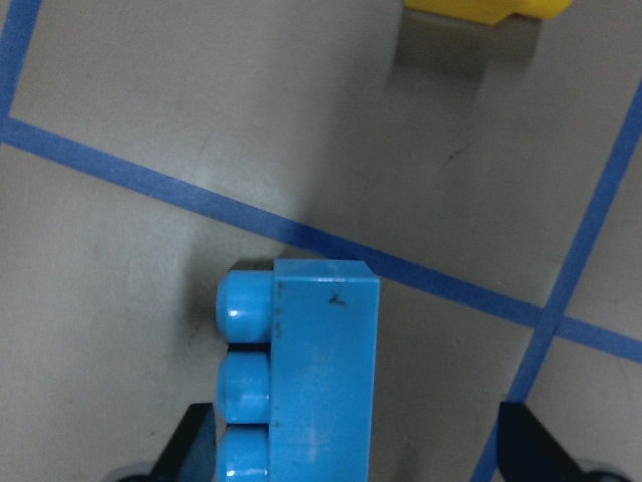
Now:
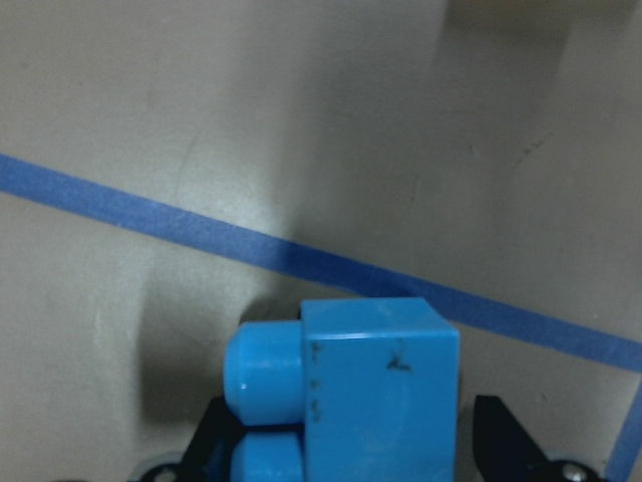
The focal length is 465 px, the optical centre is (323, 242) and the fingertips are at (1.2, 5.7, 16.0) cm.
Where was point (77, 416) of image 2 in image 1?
[111, 336]
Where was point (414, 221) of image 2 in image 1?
[367, 204]
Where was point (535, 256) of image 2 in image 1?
[454, 234]
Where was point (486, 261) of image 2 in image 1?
[418, 236]
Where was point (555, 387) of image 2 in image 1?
[467, 334]
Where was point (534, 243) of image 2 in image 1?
[453, 225]
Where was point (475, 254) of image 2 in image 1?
[411, 231]
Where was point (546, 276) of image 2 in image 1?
[462, 250]
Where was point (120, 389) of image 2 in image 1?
[145, 318]
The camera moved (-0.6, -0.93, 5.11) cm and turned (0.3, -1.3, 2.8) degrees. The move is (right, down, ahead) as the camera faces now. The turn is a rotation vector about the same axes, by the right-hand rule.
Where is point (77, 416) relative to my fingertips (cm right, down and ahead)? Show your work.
In image 1: (111, 336)
Lens distortion: small
With the camera's turn undone = (111, 336) rotated by (-0.3, 1.3, -2.8) degrees = (128, 347)
Parallax in y = 347 − 416 = -69 px
Pixels from centre = 347 − 242 = 105 px
Depth = (focal length × move down − pixels from centre × move ahead) / parallax = (465 × (-0.93) − 105 × 5.11) / (-69) = (-432.45 − 536.55) / (-69) = -969 / (-69) = 14.0 cm
Right of the camera = (x − centre x) × depth / focal length = (77 − 323) × 14.0 / 465 = -7.4 cm
Down from the camera = (y − centre y) × depth / focal length = (416 − 242) × 14.0 / 465 = 5.2 cm
Offset = (right, down, depth) − fingertips = (-7.4, 5.2, 14.0) − (1.2, 5.7, 16.0) = (-8.6, -0.5, -2.0) cm
Between the fingers? no
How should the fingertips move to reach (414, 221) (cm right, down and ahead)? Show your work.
In image 1: (367, 204)
Lens distortion: small
With the camera's turn undone = (367, 204) rotated by (-0.3, 1.3, -2.8) degrees = (376, 204)
Parallax in x = 376 − 414 = -38 px
Pixels from centre = 376 − 323 = 53 px
Depth = (focal length × move right − pixels from centre × move ahead) / parallax = (465 × (-0.6) − 53 × 5.11) / (-38) = (-279 − 270.83) / (-38) = -549.83 / (-38) = 14.5 cm
Right of the camera = (x − centre x) × depth / focal length = (414 − 323) × 14.5 / 465 = 2.8 cm
Down from the camera = (y − centre y) × depth / focal length = (221 − 242) × 14.5 / 465 = -0.7 cm
Offset = (right, down, depth) − fingertips = (2.8, -0.7, 14.5) − (1.2, 5.7, 16.0) = (1.6, -6.4, -1.5) cm
Between the fingers? no
